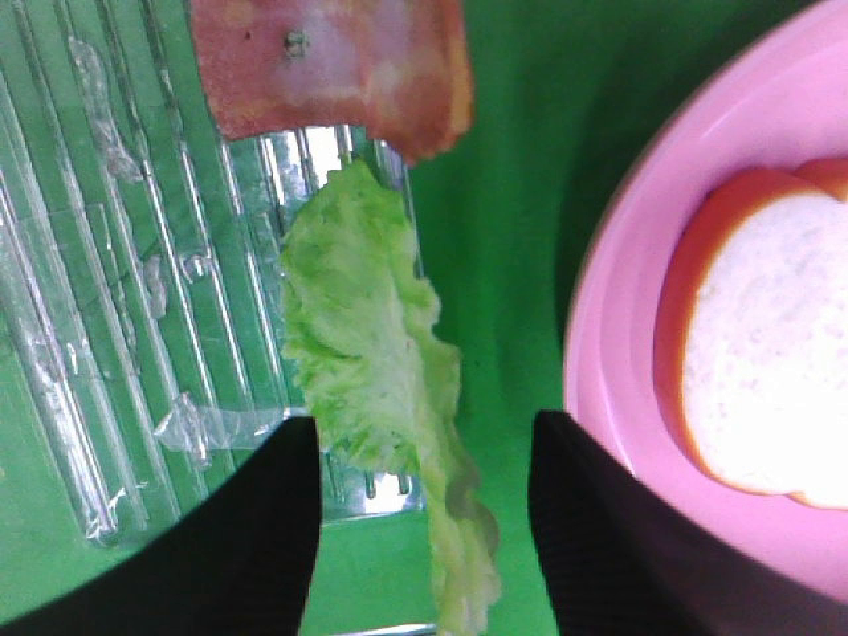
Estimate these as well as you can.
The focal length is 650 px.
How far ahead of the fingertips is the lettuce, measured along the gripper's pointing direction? 7.3 cm
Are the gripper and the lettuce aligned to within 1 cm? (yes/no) No
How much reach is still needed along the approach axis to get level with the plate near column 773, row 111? 7.5 cm
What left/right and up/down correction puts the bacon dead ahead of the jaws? Left by 3.2 cm, then up by 6.3 cm
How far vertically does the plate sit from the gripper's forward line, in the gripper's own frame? Up by 5.5 cm
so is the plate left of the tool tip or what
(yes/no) No
